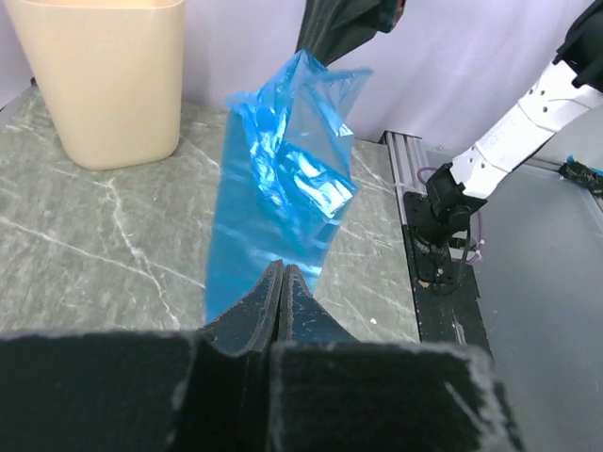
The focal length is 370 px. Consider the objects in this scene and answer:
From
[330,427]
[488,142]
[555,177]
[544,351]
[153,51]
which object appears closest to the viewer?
[330,427]

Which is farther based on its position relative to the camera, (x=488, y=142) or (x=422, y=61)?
(x=422, y=61)

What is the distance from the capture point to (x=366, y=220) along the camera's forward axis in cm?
67.4

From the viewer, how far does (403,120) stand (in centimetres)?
82.8

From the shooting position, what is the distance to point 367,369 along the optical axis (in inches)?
1.28

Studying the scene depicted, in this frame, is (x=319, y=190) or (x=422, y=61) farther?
(x=422, y=61)

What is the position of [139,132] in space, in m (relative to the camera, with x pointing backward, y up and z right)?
(-0.570, 0.149, -0.249)

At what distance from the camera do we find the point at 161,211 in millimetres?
583

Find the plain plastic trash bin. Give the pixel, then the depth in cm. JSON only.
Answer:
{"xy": [108, 80], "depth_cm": 47.8}

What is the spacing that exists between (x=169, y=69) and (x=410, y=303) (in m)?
0.503

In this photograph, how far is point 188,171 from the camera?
2.114 feet

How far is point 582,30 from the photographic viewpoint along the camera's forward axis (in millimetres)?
408

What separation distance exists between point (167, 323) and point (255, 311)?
0.433 m

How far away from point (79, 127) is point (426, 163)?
0.664m

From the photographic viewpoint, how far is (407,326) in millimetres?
565

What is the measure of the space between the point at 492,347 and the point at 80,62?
27.63 inches

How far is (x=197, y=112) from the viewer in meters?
0.744

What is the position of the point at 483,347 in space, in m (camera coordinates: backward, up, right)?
(-0.568, -0.184, 0.285)
